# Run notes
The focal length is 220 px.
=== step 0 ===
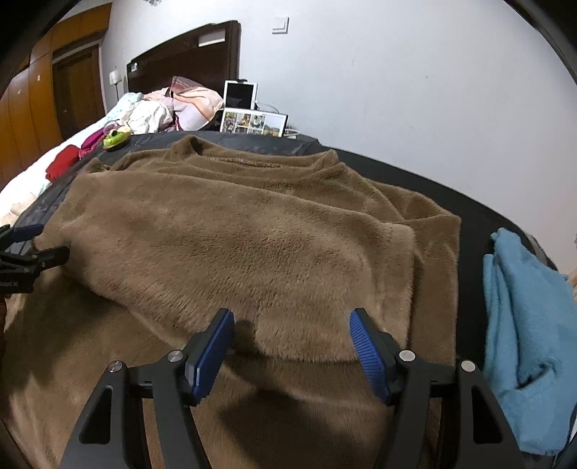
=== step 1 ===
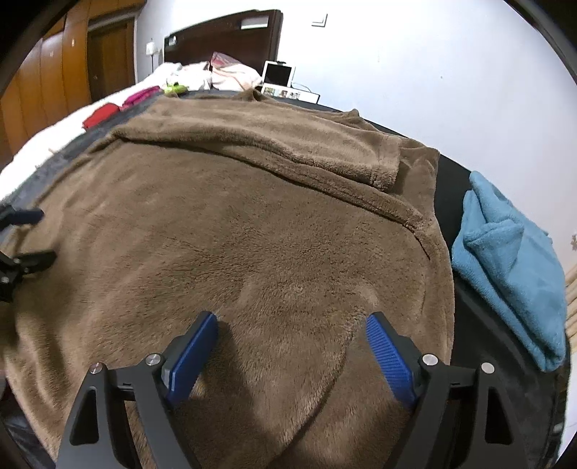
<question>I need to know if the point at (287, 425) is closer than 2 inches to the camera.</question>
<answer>No.</answer>
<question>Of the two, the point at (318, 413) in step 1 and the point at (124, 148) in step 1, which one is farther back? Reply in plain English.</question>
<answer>Probably the point at (124, 148) in step 1.</answer>
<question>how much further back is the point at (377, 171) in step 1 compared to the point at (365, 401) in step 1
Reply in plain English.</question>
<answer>The point at (377, 171) in step 1 sits 3.9 inches further back.</answer>
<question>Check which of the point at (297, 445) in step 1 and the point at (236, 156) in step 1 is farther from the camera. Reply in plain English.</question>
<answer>My answer is the point at (236, 156) in step 1.</answer>
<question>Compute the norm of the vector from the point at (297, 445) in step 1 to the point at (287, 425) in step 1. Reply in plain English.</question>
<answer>Looks like 0.5 inches.</answer>
